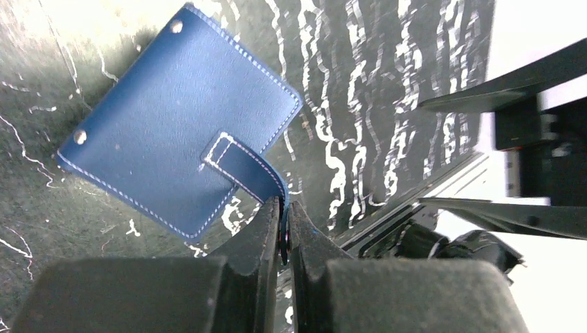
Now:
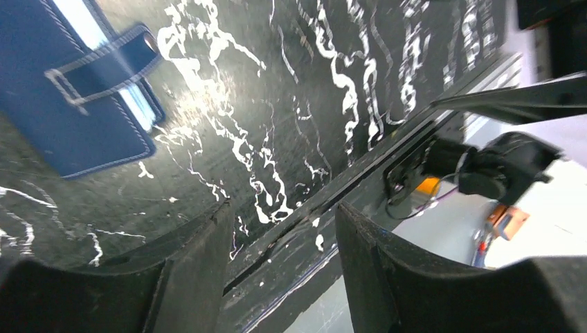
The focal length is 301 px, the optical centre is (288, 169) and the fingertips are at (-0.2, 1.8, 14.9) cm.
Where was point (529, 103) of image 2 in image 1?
[504, 218]
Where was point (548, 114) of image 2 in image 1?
[518, 230]
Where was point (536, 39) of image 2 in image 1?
[508, 159]
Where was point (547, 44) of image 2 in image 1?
[518, 167]
